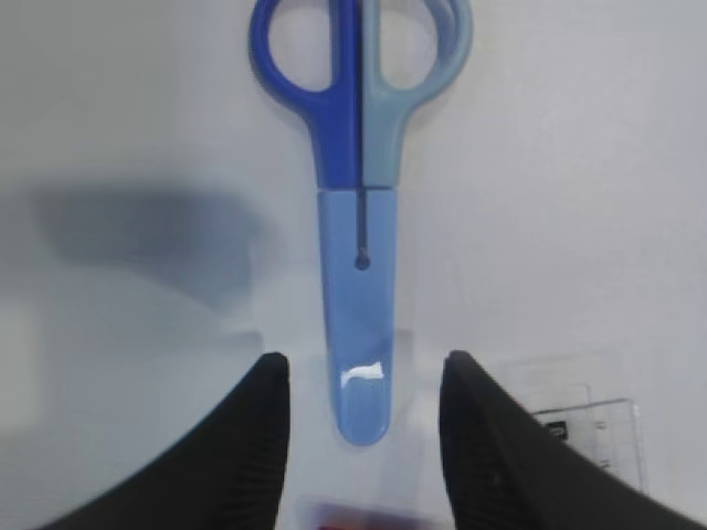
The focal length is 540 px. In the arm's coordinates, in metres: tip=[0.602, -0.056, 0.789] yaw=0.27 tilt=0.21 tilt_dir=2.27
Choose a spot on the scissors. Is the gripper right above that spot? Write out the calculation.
Scissors: at (357, 116)
Spot straight below the gripper: (371, 348)
Gap right in the picture ~ -0.004 m
Gap up in the picture ~ 0.061 m
Picture right, in the arm's axes = (cos(yaw), sin(yaw)) = (cos(0.27), sin(0.27)) = (0.964, 0.267)
Picture up, in the arm's axes = (-sin(yaw), cos(yaw)) = (-0.267, 0.964)
Move = gap right * picture right + gap up * picture up = -0.004 * (0.964, 0.267) + 0.061 * (-0.267, 0.964) = (-0.020, 0.058) m
Goal = tip + move = (0.602, -0.056) + (-0.020, 0.058) = (0.582, 0.002) m
Distance to move = sqrt((-0.020)**2 + 0.058**2) = 0.061 m
Lined up (within 0.02 m)? 0.061 >= 0.02, so no
